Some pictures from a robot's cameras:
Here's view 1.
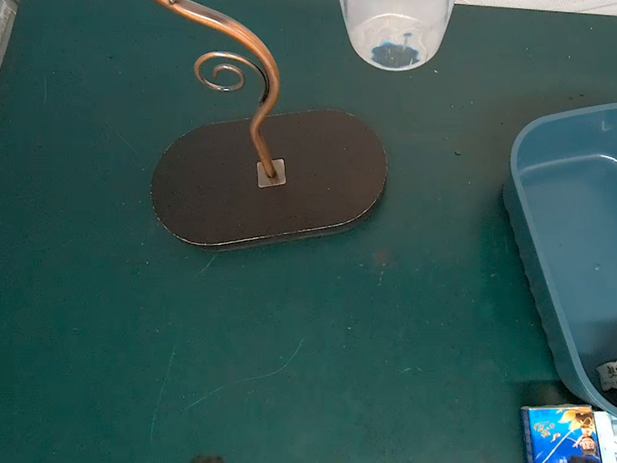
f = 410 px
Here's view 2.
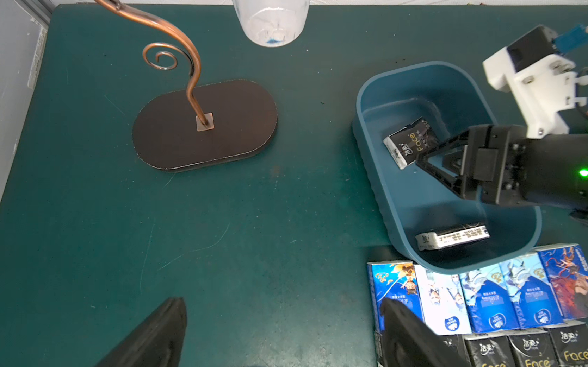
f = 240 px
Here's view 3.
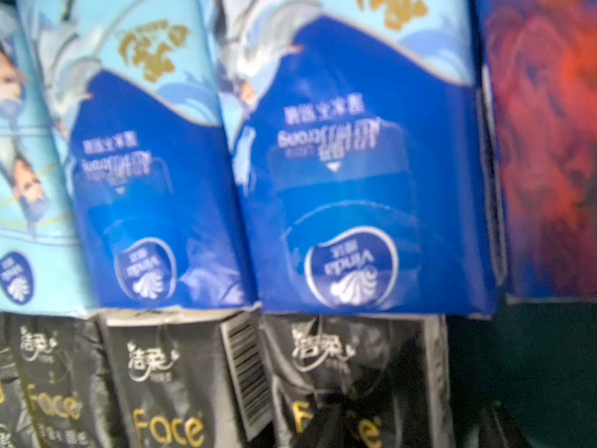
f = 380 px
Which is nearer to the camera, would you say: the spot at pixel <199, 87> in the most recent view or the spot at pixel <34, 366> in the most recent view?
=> The spot at pixel <199, 87> in the most recent view
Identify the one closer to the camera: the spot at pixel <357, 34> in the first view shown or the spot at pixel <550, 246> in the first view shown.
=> The spot at pixel <357, 34> in the first view shown
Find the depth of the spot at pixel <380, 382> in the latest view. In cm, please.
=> About 8.2 cm
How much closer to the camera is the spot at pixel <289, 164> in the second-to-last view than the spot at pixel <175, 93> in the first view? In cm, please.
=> 12.1 cm
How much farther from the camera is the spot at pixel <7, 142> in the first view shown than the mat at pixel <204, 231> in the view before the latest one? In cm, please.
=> 15.6 cm
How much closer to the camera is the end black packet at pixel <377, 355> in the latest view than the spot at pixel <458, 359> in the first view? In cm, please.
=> 24.7 cm
